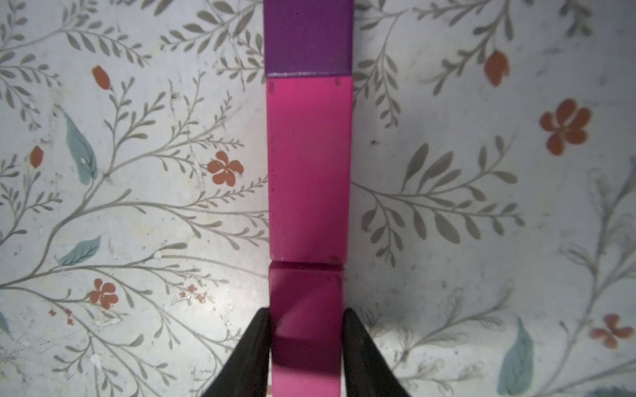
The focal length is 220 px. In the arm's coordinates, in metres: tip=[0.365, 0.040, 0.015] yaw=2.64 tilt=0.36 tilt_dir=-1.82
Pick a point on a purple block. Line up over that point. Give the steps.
Purple block: at (308, 37)
Going straight down, the gripper lands at: (309, 321)
Error right in the picture ≈ 0.000 m
Error up in the picture ≈ 0.099 m
Picture right, in the arm's axes = (cos(yaw), sin(yaw)) = (cos(2.64), sin(2.64)) = (-0.877, 0.481)
Picture up, in the arm's axes = (-sin(yaw), cos(yaw)) = (-0.481, -0.877)
Move = error right × picture right + error up × picture up = 0.000 × (-0.877, 0.481) + 0.099 × (-0.481, -0.877) = (-0.048, -0.087) m
Goal = tip + move = (0.365, 0.040) + (-0.048, -0.087) = (0.317, -0.047) m
Distance to move = √((-0.048)² + (-0.087)²) = 0.099 m
Lined up before moving (within 0.02 m)? 0.099 ≥ 0.02, so no
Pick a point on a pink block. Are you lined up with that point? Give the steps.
Pink block: at (310, 168)
Going straight down, the gripper lands at: (309, 321)
Error right in the picture ≈ 0.001 m
Error up in the picture ≈ 0.061 m
Picture right, in the arm's axes = (cos(yaw), sin(yaw)) = (cos(2.64), sin(2.64)) = (-0.877, 0.481)
Picture up, in the arm's axes = (-sin(yaw), cos(yaw)) = (-0.481, -0.877)
Move = error right × picture right + error up × picture up = 0.001 × (-0.877, 0.481) + 0.061 × (-0.481, -0.877) = (-0.030, -0.053) m
Goal = tip + move = (0.365, 0.040) + (-0.030, -0.053) = (0.335, -0.013) m
Distance to move = √((-0.030)² + (-0.053)²) = 0.061 m
Lined up (within 0.02 m)? 0.061 ≥ 0.02, so no
